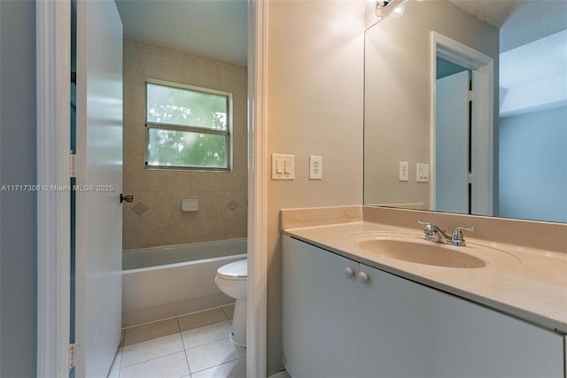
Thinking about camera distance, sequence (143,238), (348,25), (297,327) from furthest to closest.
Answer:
(143,238) > (348,25) > (297,327)

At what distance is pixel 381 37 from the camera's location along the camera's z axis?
1.37 m

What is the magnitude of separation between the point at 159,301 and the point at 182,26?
230 cm

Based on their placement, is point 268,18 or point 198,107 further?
point 198,107

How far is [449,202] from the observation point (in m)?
1.12

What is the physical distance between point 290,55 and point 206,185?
1845 mm

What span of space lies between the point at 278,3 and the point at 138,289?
197 centimetres

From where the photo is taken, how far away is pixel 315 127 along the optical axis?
121 centimetres

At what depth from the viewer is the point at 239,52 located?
8.30ft

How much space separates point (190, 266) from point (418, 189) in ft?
5.48

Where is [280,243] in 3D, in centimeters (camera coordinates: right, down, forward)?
(-2, 27, 114)

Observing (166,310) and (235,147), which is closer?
(166,310)

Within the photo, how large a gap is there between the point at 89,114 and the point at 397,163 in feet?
5.03

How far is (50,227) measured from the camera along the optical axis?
806 millimetres

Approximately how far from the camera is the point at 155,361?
1.33 meters

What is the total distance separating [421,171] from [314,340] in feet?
3.34

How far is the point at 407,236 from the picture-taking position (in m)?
1.06

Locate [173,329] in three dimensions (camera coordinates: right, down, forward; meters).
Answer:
(-0.76, 0.98, 1.63)

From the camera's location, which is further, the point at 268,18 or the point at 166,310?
the point at 166,310

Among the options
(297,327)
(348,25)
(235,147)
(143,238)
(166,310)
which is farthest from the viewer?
(235,147)

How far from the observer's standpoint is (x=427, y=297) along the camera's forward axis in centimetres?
55

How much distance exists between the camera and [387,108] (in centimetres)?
141

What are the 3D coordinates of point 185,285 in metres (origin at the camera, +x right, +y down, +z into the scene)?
(-0.76, 0.75, 1.82)
